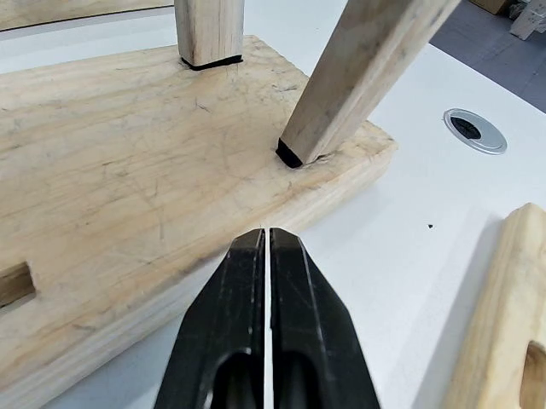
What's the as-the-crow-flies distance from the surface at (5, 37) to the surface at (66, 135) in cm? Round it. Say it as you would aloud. Sixteen centimetres.
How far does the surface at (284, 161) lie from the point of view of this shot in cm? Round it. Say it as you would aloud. Thirteen centimetres.
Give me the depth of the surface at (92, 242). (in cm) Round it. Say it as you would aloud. Nine centimetres.
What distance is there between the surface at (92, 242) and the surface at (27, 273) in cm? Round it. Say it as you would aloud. Two centimetres.
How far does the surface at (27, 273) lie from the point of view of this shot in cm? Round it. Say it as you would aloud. Eight centimetres.
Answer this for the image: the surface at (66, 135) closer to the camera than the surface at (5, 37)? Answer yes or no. Yes.
